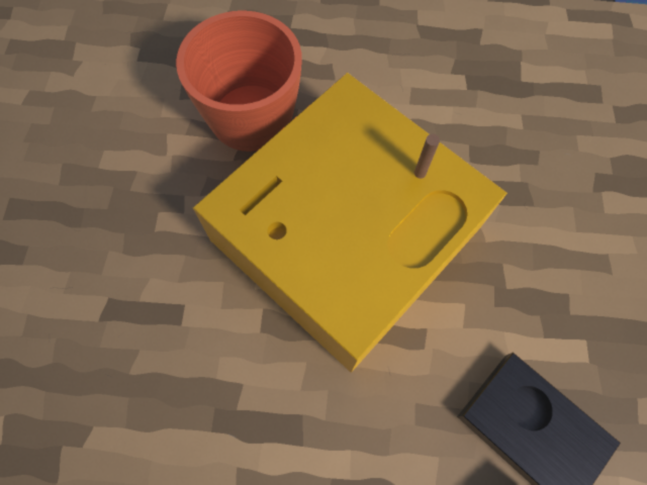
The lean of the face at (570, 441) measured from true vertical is 90 deg.
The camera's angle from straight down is 21 deg.
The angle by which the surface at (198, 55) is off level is 83 deg.
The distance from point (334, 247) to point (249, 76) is 15.0 centimetres.
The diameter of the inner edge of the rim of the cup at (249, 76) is 6.2 centimetres.
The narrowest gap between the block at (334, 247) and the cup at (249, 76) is 1.1 centimetres.
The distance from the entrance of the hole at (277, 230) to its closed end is 0.8 centimetres.
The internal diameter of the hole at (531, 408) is 2.2 centimetres.
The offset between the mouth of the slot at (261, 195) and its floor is 0.7 centimetres.
